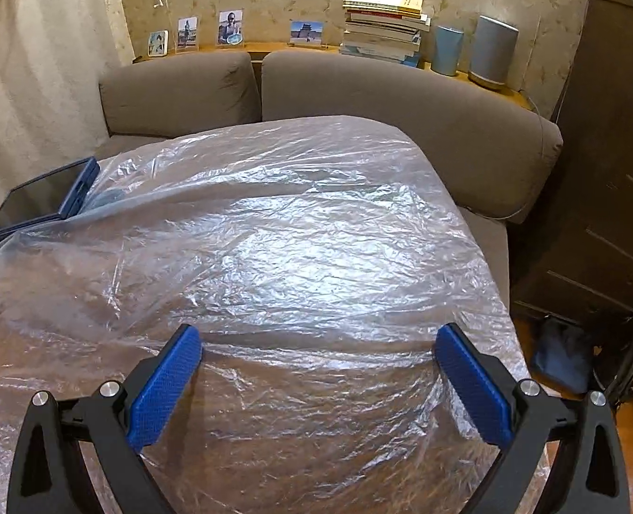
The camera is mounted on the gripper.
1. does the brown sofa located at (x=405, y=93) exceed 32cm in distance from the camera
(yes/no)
Yes
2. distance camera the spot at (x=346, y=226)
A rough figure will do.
About 14cm
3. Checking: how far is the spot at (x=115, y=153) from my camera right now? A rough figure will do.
About 104cm
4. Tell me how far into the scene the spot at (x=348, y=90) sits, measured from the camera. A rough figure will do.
About 70cm
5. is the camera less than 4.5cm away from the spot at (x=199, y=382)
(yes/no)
No
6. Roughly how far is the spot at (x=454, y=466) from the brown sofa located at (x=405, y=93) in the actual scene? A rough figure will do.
About 78cm
